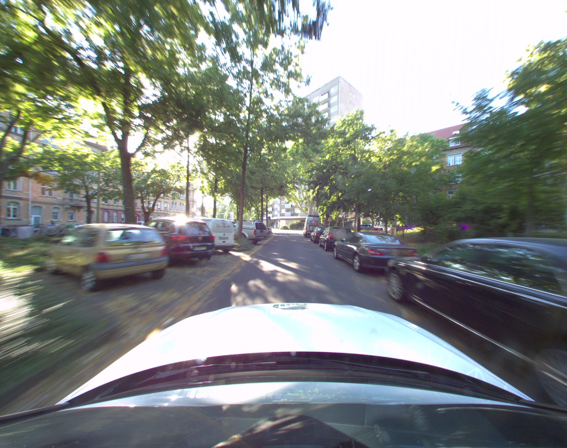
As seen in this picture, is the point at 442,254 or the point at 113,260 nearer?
the point at 442,254

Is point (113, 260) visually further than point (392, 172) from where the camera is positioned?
No

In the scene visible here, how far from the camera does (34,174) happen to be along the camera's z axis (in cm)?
1915

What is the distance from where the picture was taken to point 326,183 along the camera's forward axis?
67.1 ft

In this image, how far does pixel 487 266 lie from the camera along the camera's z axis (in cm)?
256

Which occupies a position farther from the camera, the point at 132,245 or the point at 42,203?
the point at 42,203

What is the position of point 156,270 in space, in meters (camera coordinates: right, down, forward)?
(-3.51, 1.28, 5.72)

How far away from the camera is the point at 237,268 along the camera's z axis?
735cm

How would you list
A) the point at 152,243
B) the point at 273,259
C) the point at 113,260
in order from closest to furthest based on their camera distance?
the point at 113,260 → the point at 152,243 → the point at 273,259

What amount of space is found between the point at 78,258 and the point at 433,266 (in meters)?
7.20

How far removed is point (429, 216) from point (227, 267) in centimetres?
1171

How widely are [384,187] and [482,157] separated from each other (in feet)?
19.6

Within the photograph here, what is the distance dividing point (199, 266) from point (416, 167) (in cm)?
1293

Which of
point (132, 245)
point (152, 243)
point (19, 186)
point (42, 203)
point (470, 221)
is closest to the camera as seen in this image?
point (132, 245)

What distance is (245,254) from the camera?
11.1m

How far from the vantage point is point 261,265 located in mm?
8030

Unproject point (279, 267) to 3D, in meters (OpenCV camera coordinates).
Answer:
(-0.30, 1.55, 7.41)

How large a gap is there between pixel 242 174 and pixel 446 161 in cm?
1092

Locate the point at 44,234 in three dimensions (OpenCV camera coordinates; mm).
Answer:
(-21012, 997, 18344)

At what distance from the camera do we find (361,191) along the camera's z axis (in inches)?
508

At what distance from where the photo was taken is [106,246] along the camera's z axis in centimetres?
458

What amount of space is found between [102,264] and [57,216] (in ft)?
143

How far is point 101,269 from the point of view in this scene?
175 inches
